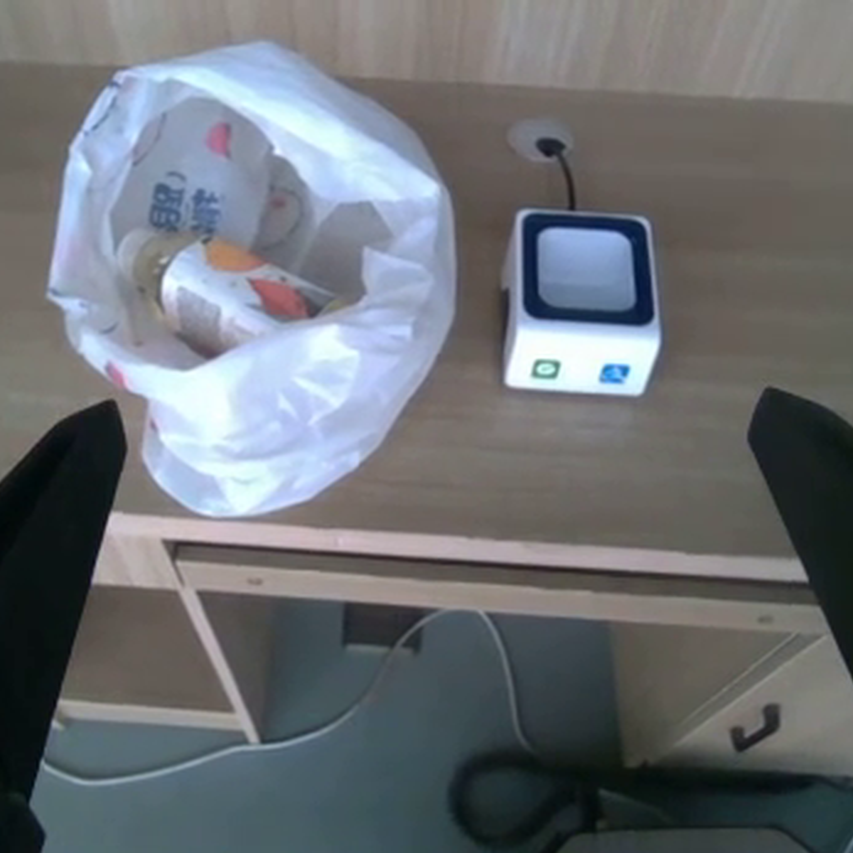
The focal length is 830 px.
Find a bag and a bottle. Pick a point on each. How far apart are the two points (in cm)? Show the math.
Bag: at (237, 148), depth ~ 60.9 cm
Bottle: at (224, 296), depth ~ 52.3 cm
Gap across the image ~ 12.8 cm
Depth gap = 60.9 - 52.3 = 8.6 cm
Straight-line distance = sqrt(gap across the image**2 + depth gap**2) = sqrt(12.8**2 + 8.6**2) = 15.4 cm
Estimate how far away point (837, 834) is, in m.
1.07
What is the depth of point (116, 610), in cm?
110.4
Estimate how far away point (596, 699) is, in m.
1.15
